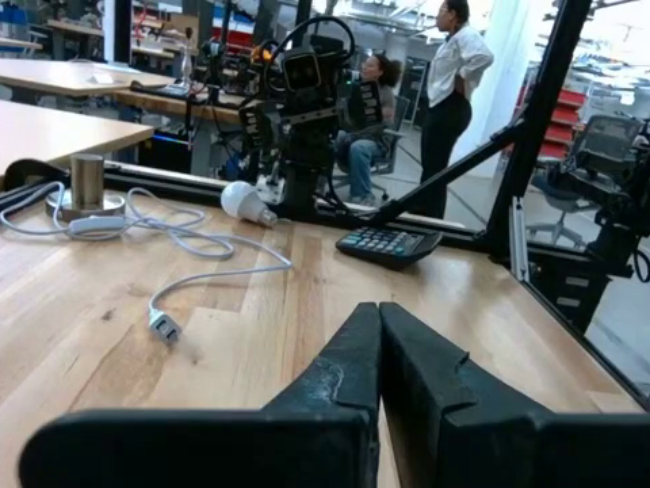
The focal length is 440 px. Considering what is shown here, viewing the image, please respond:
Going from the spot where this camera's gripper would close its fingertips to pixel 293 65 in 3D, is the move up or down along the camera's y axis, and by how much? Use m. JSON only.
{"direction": "up", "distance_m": 0.252}

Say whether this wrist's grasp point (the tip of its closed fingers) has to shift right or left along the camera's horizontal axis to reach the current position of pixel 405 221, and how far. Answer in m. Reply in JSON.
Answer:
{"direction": "right", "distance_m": 0.137}

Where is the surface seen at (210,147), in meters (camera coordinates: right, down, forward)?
(-0.634, -0.539, 2.472)

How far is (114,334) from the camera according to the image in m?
0.39

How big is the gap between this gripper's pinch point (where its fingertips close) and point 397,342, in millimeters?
27

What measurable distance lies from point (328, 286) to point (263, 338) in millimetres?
150

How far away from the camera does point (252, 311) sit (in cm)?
46.2

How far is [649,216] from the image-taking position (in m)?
0.77

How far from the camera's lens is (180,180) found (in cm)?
79.6

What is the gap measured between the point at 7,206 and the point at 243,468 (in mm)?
687

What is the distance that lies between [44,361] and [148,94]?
2218mm

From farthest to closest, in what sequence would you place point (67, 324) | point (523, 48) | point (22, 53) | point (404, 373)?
point (523, 48) > point (22, 53) > point (67, 324) > point (404, 373)

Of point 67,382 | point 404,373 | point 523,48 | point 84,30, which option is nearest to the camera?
point 404,373

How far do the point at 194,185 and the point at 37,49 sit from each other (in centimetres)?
369.9

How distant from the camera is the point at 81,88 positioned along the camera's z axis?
1.94m

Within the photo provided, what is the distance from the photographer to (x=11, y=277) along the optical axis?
0.44m

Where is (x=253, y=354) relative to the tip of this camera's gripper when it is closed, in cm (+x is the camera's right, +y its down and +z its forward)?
(-7.8, 7.9, 28.6)

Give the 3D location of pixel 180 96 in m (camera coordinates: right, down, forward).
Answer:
(-0.750, -0.767, 2.320)

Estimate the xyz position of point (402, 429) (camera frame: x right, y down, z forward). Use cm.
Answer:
(1.4, 3.4, 7.9)

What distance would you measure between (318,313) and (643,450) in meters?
0.46

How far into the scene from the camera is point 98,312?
412 millimetres

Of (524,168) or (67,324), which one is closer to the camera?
(67,324)

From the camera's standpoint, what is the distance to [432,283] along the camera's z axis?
2.045 feet

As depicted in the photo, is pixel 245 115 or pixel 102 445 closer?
pixel 102 445

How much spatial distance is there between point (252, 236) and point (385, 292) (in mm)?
224

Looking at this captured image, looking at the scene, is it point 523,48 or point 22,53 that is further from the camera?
point 523,48

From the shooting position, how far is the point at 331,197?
0.80m
